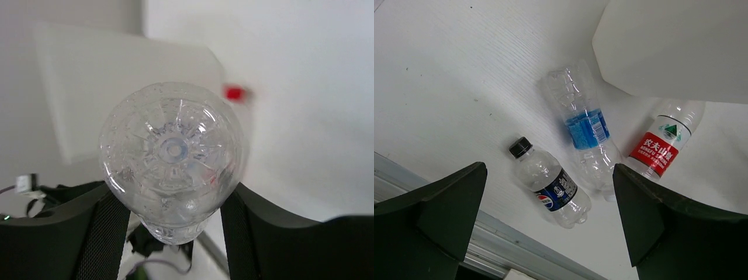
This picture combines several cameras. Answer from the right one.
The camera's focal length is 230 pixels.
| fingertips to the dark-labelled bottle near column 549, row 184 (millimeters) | 177 |
